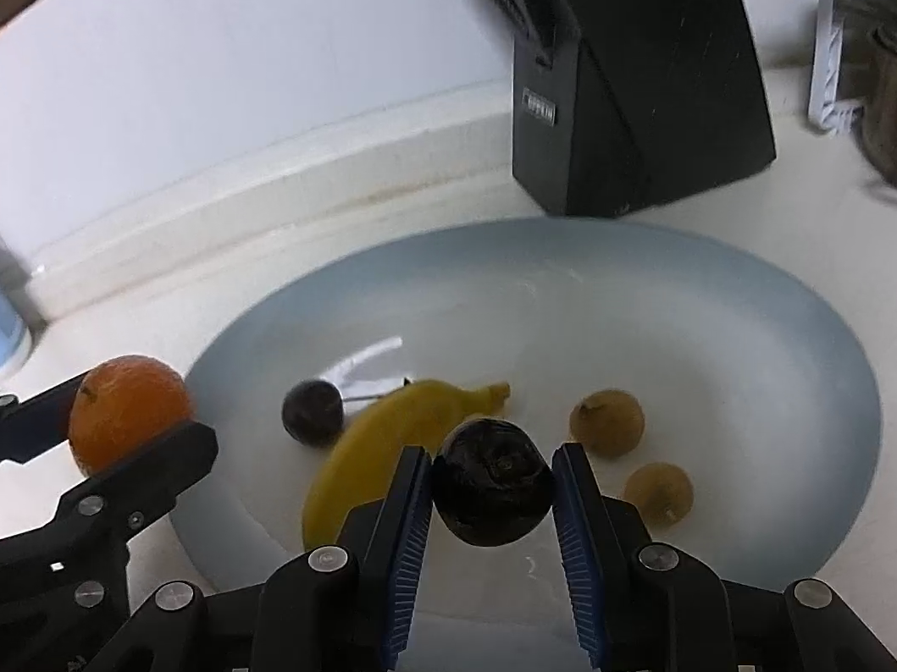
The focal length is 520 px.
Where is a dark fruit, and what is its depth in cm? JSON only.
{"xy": [494, 486], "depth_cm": 11.0}
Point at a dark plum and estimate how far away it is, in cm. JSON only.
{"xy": [312, 410], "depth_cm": 20.4}
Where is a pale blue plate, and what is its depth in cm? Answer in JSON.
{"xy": [805, 333], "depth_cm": 19.7}
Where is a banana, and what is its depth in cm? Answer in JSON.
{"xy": [390, 426], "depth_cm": 18.5}
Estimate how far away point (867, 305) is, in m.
0.224
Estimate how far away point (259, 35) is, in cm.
27.9
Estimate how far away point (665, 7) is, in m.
0.219
